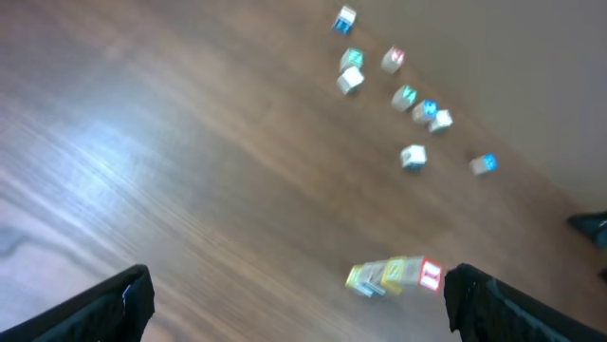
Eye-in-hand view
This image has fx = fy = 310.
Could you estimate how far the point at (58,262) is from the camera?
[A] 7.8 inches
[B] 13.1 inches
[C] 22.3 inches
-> B
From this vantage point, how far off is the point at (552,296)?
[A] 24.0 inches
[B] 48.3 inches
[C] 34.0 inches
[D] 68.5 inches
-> A
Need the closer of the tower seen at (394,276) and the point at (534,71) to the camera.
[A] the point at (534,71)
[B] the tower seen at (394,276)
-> B
